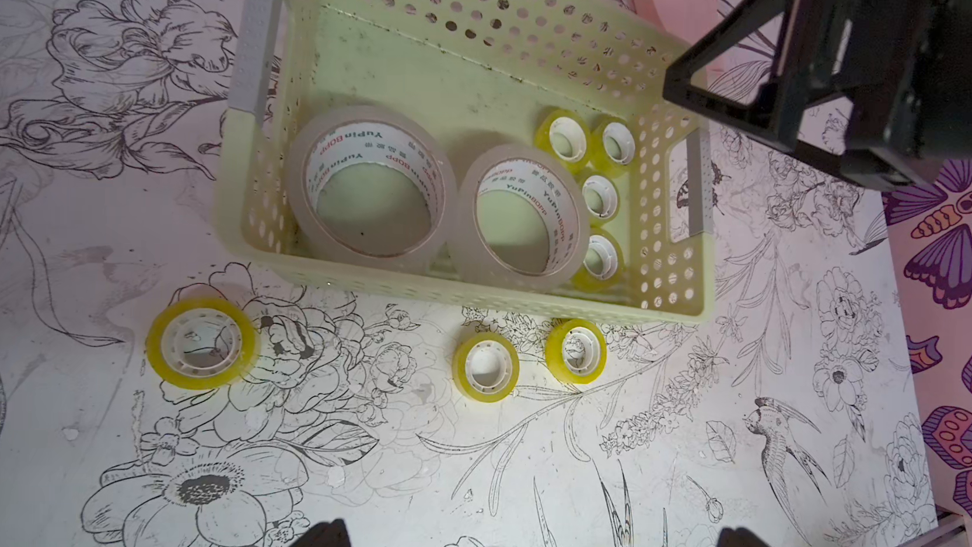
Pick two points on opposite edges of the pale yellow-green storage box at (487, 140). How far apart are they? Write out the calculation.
Physical size ~ 29.2 cm
Edges: (228, 109), (703, 166)
Size in pixels = sqrt((703 - 228)**2 + (166 - 109)**2) = 478 px
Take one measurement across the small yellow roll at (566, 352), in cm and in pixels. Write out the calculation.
Physical size ~ 5.1 cm
Edges: (545, 352), (606, 352)
Size in pixels = 606 - 545 = 61 px
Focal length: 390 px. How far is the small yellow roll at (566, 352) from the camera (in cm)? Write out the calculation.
Depth = focal length * physical size / size in pixels = 390 * 5.1 / 61 = 32.6 cm
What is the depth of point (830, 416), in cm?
45.2
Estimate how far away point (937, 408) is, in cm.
55.1
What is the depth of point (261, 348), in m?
0.240
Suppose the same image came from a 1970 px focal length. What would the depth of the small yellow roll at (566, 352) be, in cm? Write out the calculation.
Depth = focal length * physical size / size in pixels = 1970 * 5.1 / 61 = 164.7 cm
